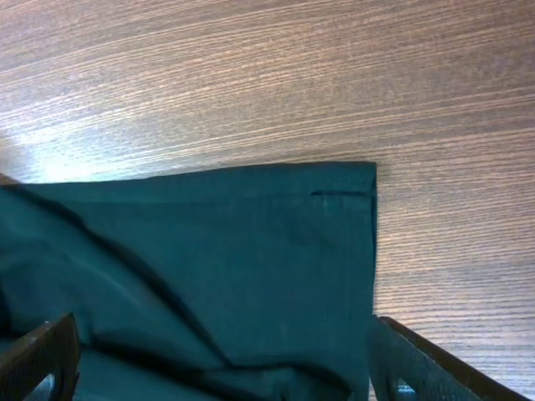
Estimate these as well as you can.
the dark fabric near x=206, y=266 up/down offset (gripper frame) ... down: 0.096 m
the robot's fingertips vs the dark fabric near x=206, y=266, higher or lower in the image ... lower
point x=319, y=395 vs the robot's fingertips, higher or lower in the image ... lower
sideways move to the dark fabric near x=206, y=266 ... left: 0.019 m
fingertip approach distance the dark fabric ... 0.167 m
